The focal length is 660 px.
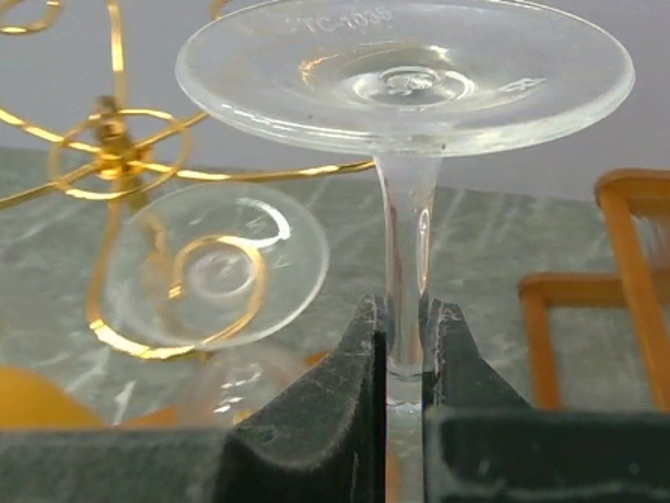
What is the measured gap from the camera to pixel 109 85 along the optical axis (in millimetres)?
714

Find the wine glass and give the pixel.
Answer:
(404, 48)

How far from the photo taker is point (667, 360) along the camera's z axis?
0.396 m

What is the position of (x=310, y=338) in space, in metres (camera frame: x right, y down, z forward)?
(-0.019, 0.079, 0.611)

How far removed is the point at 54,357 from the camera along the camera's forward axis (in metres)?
0.612

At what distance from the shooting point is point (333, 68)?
0.378 feet

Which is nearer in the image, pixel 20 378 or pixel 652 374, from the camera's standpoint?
pixel 20 378

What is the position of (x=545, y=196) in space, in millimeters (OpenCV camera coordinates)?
(240, -62, 713)

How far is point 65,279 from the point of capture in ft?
2.191

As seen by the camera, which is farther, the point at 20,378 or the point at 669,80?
the point at 669,80

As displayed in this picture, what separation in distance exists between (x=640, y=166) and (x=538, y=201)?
0.384 ft

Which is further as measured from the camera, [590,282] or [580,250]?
[580,250]

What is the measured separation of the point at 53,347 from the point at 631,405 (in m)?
0.509

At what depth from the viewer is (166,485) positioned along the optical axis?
0.034 m

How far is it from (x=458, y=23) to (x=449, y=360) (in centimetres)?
6.8

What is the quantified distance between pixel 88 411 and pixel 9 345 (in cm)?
30.0

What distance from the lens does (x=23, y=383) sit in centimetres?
32.1

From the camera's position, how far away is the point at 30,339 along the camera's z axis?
2.051ft
